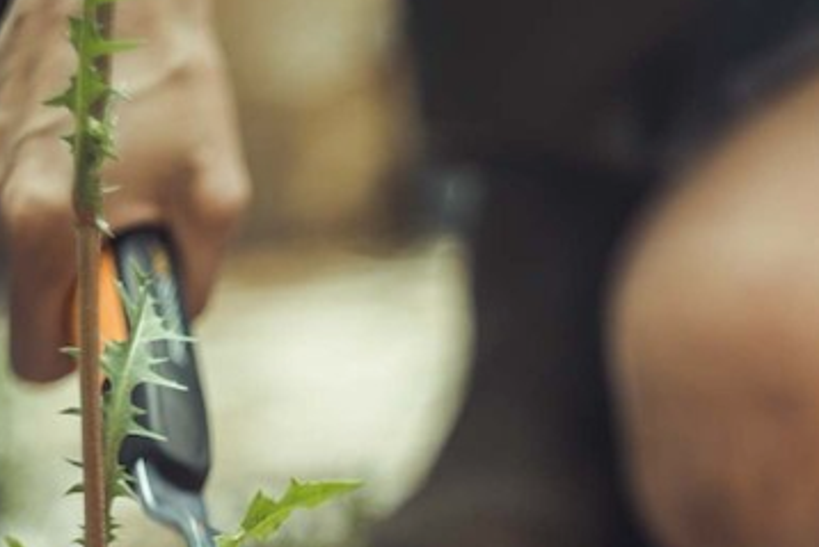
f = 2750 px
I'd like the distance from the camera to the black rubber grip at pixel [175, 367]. 94.7 centimetres
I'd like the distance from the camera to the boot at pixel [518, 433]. 149.2 centimetres
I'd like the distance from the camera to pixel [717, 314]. 133.2 centimetres
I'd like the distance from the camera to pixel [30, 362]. 99.7 centimetres
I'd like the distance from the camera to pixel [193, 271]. 102.1 centimetres
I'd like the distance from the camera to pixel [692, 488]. 135.5 centimetres
